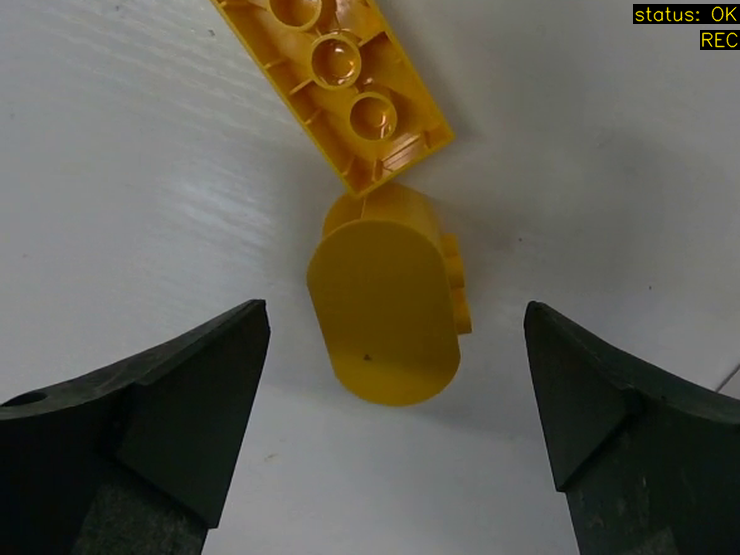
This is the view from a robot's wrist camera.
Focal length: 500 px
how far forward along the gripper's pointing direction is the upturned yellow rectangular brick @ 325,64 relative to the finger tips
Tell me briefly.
Estimated 30 millimeters.
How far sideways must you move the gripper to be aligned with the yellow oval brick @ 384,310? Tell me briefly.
Looks like 2 millimeters to the left.
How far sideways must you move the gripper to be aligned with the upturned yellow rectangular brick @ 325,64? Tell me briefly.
About 16 millimeters to the left, I think.
